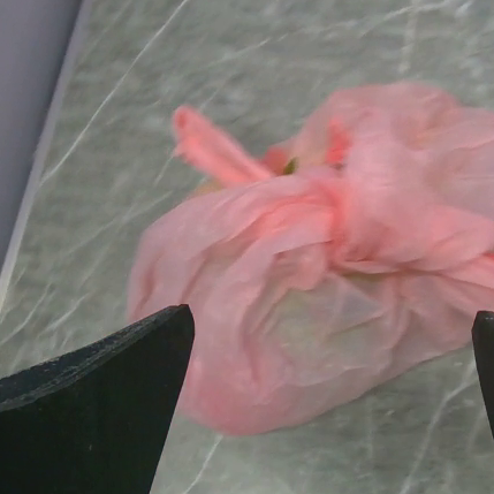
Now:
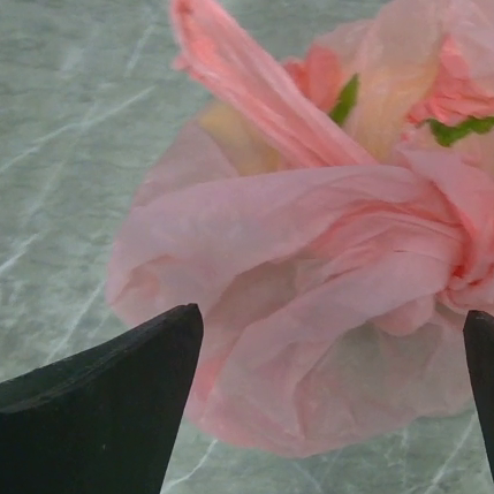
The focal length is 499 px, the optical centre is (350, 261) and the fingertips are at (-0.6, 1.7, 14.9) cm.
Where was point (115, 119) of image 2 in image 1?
[146, 213]
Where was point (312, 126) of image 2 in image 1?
[251, 171]
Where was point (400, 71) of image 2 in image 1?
[320, 150]
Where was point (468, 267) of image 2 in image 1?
[339, 227]
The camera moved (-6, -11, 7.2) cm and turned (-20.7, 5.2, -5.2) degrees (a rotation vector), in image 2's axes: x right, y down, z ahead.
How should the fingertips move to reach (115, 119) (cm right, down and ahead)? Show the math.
In image 1: (146, 213)
Lens distortion: small
Corrected for the turn = (146, 213) rotated by (20.7, -5.2, 5.2) degrees = (77, -17)
Disparity in y = -17 - 119 = -136 px
Pixels from centre = -17 - 261 = -278 px
Depth = (focal length × move down - pixels from centre × move ahead) / disparity = (499 × (-11) - (-278) × 7.2) / (-136) = (-5489 - (-2001.6)) / (-136) = -3487.4 / (-136) = 25.6 cm
Right of the camera = (x - centre x) × depth / focal length = (115 - 350) × 25.6 / 499 = -12.1 cm
Down from the camera = (y - centre y) × depth / focal length = (119 - 261) × 25.6 / 499 = -7.3 cm
From the fingertips = (right, down, depth) - fingertips = (-12.1, -7.3, 25.6) - (-0.6, 1.7, 14.9) = (-11.5, -9.0, 10.7) cm
Between the fingers? no
